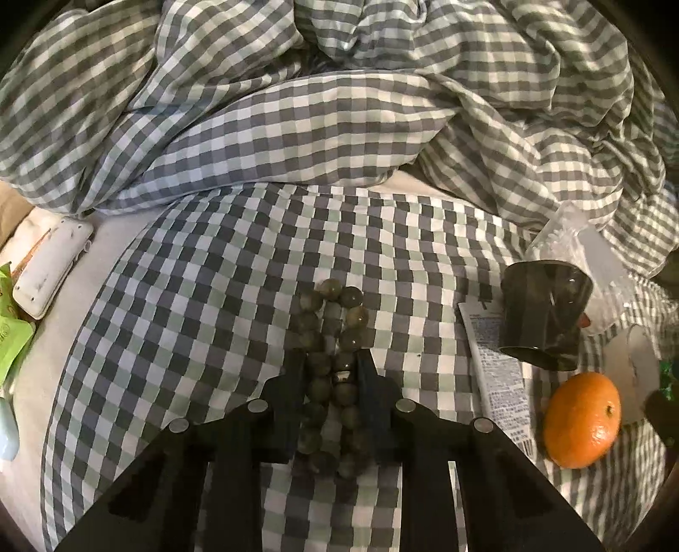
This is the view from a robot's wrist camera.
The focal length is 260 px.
The camera sees the dark cup at (543, 314) at a depth of 10 cm.
Checking the white tube at (497, 370) against the crumpled checked duvet at (340, 106), the one with less depth is the white tube.
In the real scene, the crumpled checked duvet at (340, 106) and the dark cup at (543, 314) are separated by 17 cm, point to point.
Out of the spot at (192, 207) and the spot at (332, 508), closest to the camera is the spot at (332, 508).
Comparing how far the spot at (309, 145) and the spot at (173, 308) are from the camera, the nearer is the spot at (173, 308).
The spot at (546, 348) lies at roughly 9 cm from the camera.
